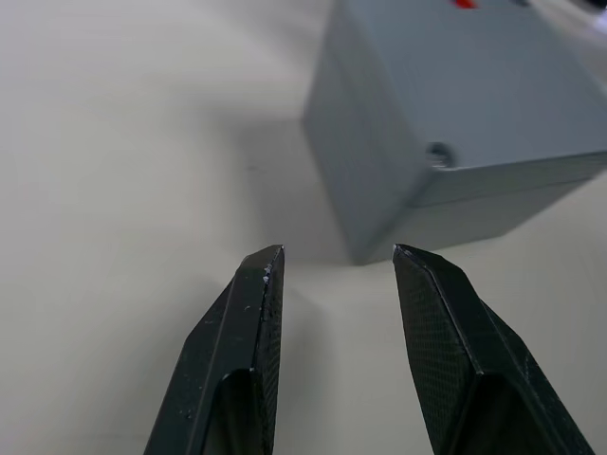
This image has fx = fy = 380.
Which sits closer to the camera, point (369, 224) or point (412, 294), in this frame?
Point (412, 294)
